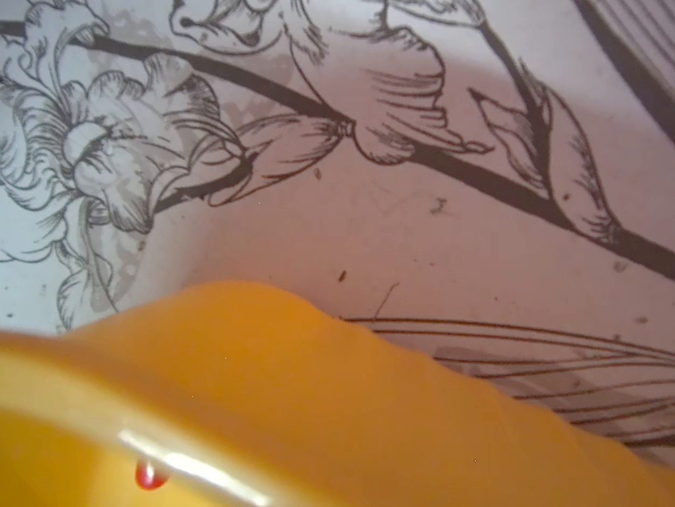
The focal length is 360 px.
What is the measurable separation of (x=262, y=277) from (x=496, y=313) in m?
0.063

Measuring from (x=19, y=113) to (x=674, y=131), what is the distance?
175 millimetres

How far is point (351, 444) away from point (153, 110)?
0.094m

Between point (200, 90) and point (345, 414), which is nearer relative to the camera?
point (345, 414)

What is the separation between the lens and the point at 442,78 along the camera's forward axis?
3.32 inches

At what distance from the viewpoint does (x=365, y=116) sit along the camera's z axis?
90 millimetres

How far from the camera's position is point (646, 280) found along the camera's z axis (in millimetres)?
84

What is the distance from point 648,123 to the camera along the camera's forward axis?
0.077 metres

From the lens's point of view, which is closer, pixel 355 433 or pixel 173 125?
pixel 355 433

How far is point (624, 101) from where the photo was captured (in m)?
0.077

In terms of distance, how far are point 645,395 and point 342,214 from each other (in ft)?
0.283

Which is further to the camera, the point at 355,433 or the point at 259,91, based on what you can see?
the point at 259,91

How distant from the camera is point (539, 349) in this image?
0.092 m

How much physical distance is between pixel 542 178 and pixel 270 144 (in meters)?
0.069

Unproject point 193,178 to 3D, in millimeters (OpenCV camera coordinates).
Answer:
(-40, -20, 103)

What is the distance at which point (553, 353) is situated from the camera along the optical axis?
0.091 meters

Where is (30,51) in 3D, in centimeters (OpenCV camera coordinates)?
(-8.9, -5.5, 10.5)

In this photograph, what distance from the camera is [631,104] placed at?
0.077 meters

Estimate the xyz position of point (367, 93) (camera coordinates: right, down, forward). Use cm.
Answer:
(0.8, -3.8, 8.8)

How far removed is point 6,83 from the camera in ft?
0.358

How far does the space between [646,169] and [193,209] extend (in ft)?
0.378
